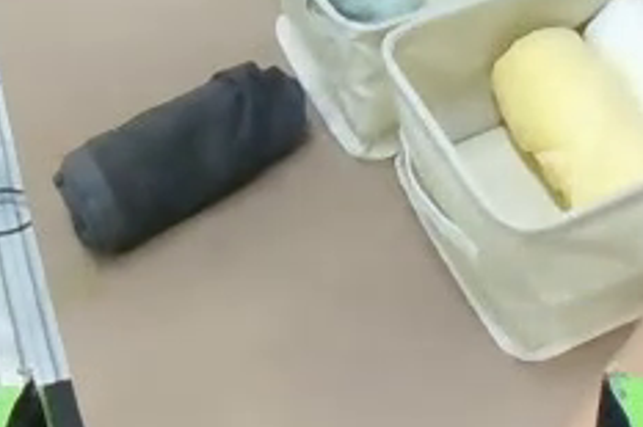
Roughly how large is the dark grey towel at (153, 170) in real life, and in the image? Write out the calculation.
Physical size ≈ 21.1 cm
Endpoints: (73, 213), (303, 93)
Apparent size = √((303 − 73)² + (213 − 93)²) = 259 px
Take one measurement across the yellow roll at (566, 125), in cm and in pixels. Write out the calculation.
Physical size ≈ 9.3 cm
Endpoints: (526, 155), (626, 81)
Apparent size = √((626 − 526)² + (155 − 81)²) = 124 px
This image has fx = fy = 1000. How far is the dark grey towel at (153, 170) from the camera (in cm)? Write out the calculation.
Distance = focal length × physical size / apparent size = 1000 × 21.1 / 259 = 81.5 cm
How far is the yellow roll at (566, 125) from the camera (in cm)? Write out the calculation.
Distance = focal length × physical size / apparent size = 1000 × 9.3 / 124 = 75.0 cm
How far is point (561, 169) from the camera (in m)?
0.71
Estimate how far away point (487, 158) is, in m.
0.79
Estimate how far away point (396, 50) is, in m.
0.73
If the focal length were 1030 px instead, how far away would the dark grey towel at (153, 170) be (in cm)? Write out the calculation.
Distance = focal length × physical size / apparent size = 1030 × 21.1 / 259 = 83.9 cm
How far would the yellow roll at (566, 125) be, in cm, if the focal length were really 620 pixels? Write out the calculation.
Distance = focal length × physical size / apparent size = 620 × 9.3 / 124 = 46.5 cm
